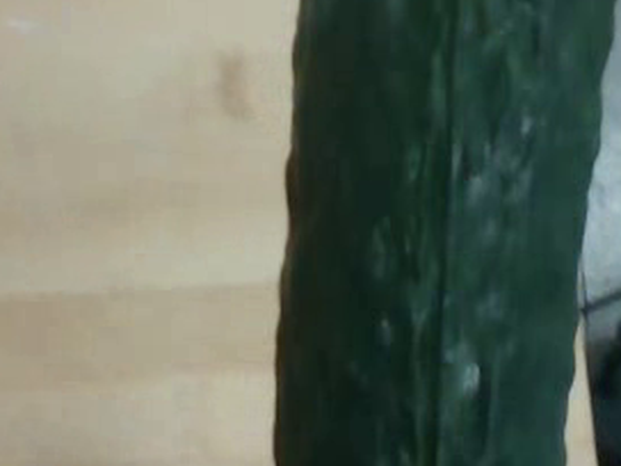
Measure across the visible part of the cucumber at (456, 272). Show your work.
Actual size ~ 3.0 cm
Endpoints: (286, 255), (575, 284)
Size in the image = sqrt((575 - 286)**2 + (284 - 255)**2) = 290 px
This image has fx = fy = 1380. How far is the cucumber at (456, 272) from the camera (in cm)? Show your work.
Depth = focal length * actual size / size in the image = 1380 * 3.0 / 290 = 14.3 cm
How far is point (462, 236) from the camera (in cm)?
13.5
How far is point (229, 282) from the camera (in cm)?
38.6
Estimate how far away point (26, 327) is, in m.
0.382
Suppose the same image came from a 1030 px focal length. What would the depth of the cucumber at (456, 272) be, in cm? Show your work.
Depth = focal length * actual size / size in the image = 1030 * 3.0 / 290 = 10.7 cm
